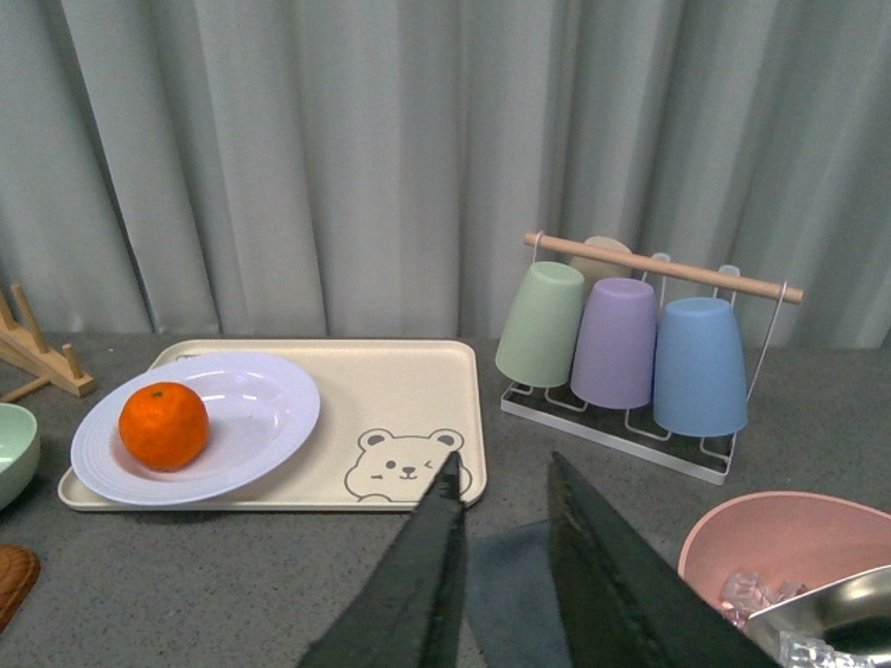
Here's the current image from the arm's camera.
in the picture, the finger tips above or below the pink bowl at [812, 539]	Above.
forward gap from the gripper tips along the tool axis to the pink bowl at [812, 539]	7.3 inches.
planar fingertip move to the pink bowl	Right: 9.7 inches and down: 9.5 inches.
